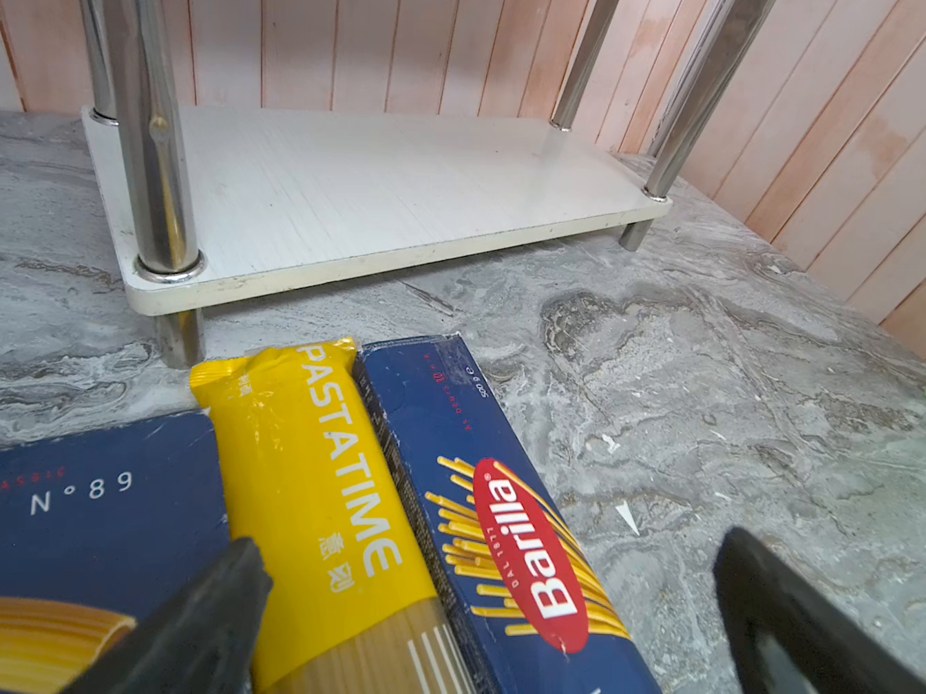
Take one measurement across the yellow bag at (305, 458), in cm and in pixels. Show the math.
Actual size ≈ 14.1 cm
Opposite edges: (282, 349), (345, 640)
Size in the image = √((345 - 282)² + (640 - 349)²) = 298 px
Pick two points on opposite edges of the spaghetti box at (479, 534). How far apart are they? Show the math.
Actual size ≈ 6.5 cm
Opposite edges: (428, 563), (550, 497)
Size in the image = √((550 - 428)² + (563 - 497)²) = 139 px
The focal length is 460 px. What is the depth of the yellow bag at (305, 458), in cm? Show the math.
Depth = focal length · actual size / size in the image = 460 · 14.1 / 298 = 21.8 cm
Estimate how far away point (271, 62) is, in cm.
50.8
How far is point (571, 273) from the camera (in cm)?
47.0
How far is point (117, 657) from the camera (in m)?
0.063
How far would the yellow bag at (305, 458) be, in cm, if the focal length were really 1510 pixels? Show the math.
Depth = focal length · actual size / size in the image = 1510 · 14.1 / 298 = 71.4 cm
